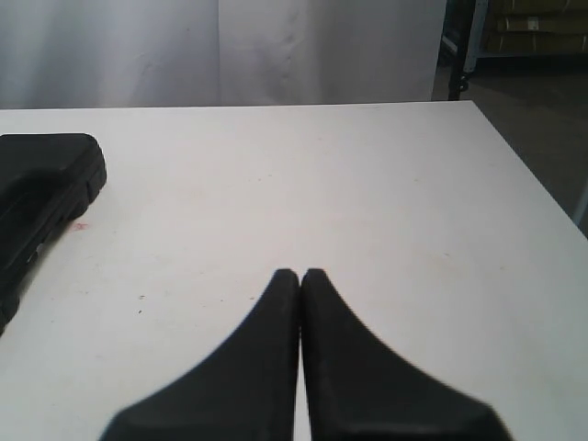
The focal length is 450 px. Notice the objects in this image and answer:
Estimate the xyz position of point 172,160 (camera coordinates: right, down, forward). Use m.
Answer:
(-0.144, -0.050, 0.543)

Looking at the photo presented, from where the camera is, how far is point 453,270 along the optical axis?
15.09 inches

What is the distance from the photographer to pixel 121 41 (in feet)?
2.525

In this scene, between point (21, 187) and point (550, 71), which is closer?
point (21, 187)

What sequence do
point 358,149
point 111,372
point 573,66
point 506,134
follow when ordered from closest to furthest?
point 111,372 < point 358,149 < point 506,134 < point 573,66

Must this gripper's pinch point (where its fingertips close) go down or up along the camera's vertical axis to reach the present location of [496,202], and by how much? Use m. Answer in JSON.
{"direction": "up", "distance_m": 0.033}

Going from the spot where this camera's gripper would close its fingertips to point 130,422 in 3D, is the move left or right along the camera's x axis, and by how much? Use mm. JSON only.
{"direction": "left", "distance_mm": 20}

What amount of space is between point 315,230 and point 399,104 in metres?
0.327

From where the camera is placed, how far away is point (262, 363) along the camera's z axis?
7.3cm

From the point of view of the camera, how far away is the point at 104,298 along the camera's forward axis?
0.363 meters

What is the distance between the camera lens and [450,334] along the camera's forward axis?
12.96 inches

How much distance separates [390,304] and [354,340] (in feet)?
0.936

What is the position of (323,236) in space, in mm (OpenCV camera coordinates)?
(29, 33, 422)

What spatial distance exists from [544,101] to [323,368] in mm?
2555

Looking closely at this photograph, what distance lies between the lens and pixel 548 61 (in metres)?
2.635

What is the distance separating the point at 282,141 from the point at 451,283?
290 millimetres

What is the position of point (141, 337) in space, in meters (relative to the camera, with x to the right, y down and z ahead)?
(-0.109, 0.099, 0.331)

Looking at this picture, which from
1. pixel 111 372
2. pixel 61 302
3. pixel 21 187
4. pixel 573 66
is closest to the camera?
pixel 111 372

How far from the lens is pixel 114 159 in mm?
547

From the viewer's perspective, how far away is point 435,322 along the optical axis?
0.338 m

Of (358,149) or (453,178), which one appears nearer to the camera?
(453,178)

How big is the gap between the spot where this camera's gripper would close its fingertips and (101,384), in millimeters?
237

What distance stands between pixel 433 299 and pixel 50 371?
280mm

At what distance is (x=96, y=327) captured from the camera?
13.34 inches

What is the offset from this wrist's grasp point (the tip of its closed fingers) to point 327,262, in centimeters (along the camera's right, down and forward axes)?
(2.9, 1.9, 27.3)

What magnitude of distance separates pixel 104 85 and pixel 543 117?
6.495 feet

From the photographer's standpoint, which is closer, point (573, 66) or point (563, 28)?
point (563, 28)
